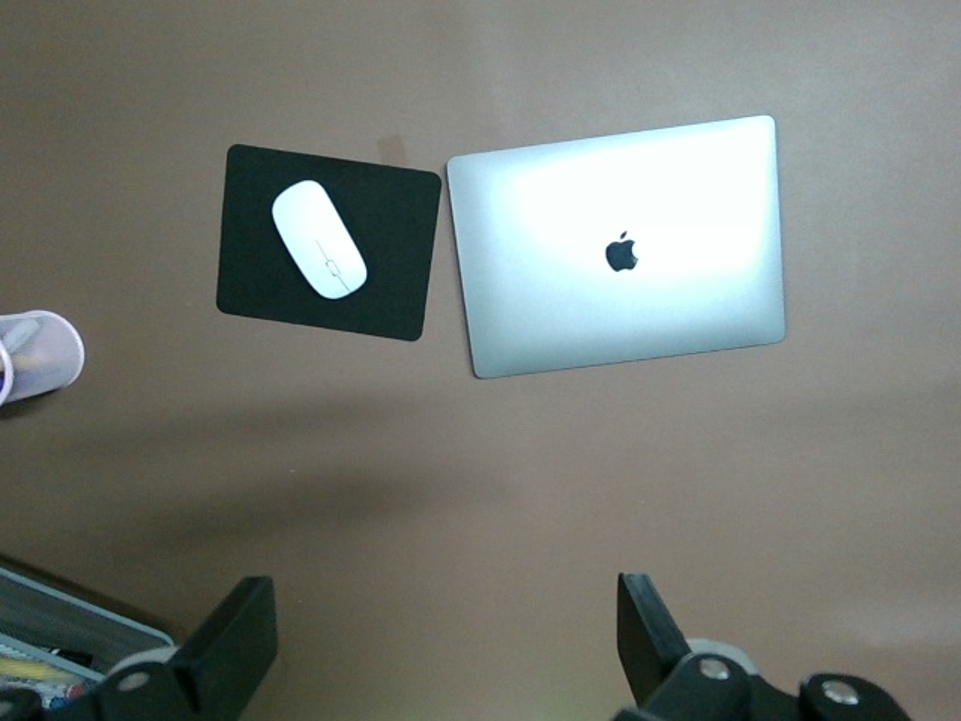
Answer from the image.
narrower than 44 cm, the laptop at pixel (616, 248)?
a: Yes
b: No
a: Yes
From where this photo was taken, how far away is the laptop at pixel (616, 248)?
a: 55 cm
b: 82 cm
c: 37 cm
a: 55 cm
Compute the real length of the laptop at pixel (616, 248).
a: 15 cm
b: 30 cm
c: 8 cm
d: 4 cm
b: 30 cm
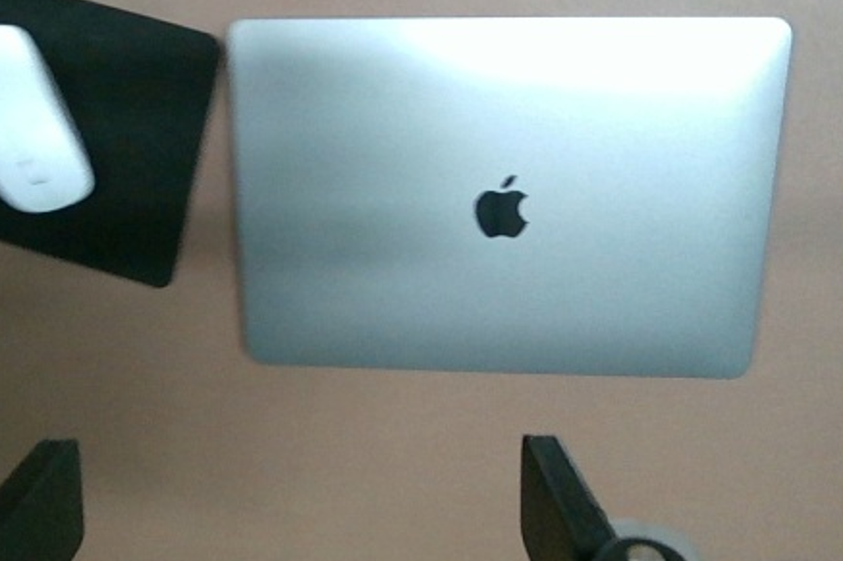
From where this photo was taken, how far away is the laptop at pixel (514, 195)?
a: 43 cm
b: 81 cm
a: 43 cm
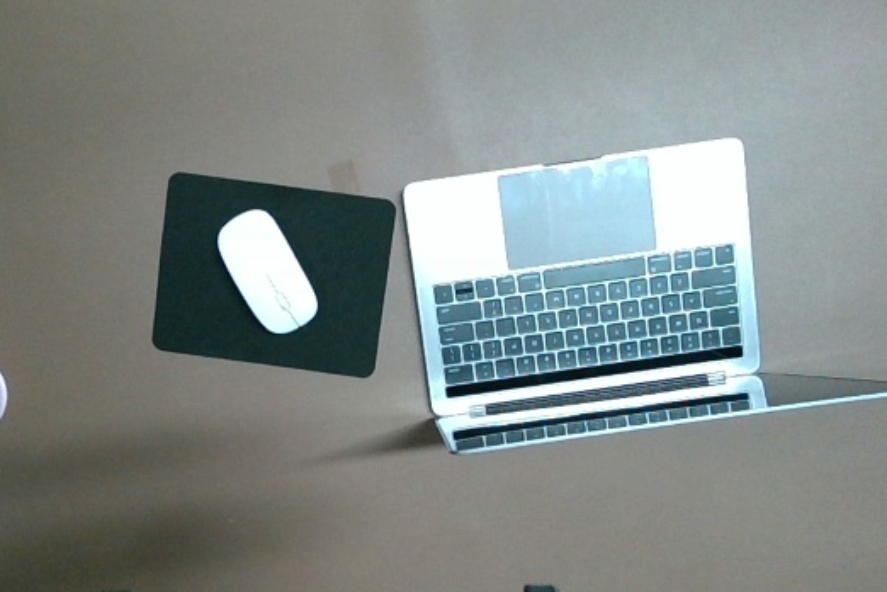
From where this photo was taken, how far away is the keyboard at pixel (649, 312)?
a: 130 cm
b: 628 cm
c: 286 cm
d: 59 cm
d: 59 cm
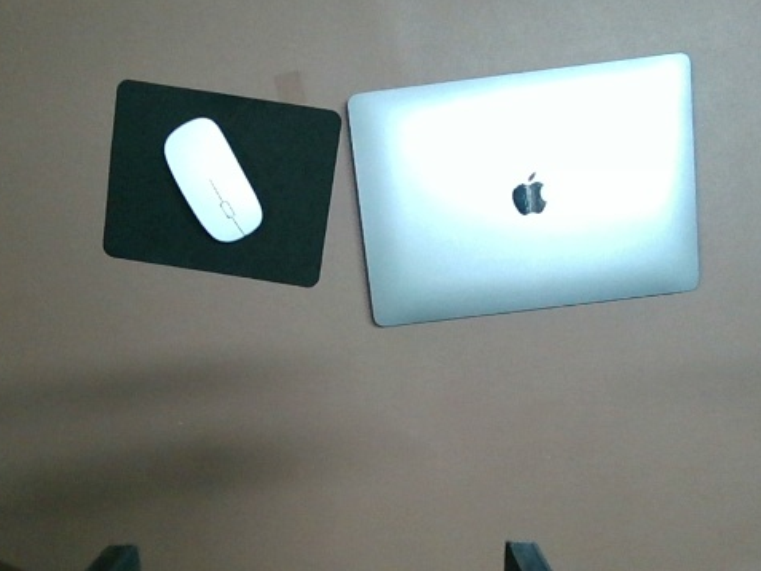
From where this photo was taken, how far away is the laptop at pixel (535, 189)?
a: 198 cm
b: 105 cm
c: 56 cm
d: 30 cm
c: 56 cm
